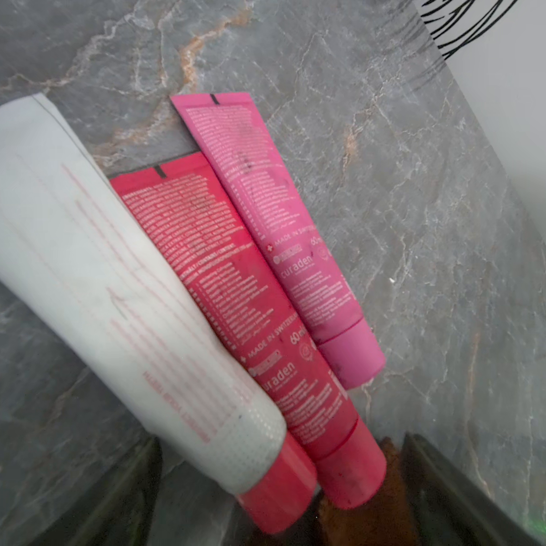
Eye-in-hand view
the toothpaste tube @ 223,118 left-right relation to gripper: Left
vertical error from the gripper's centerline to the toothpaste tube @ 223,118, wrist view: Up by 8.4 centimeters
